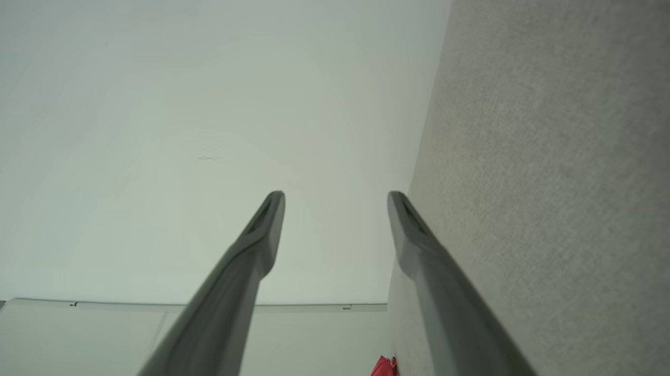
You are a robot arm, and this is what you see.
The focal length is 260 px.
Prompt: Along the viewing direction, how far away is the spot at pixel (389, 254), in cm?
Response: 94.0 centimeters from the camera.

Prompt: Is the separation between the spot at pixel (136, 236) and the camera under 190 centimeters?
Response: yes

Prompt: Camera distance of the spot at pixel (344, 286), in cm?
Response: Roughly 107.5 centimeters from the viewpoint.

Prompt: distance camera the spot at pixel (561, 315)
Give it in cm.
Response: Around 15.3 centimeters.

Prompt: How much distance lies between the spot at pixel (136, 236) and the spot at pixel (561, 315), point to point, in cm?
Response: The distance is about 114.2 centimeters.

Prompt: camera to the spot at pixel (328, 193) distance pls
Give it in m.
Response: I'd say 0.765 meters.

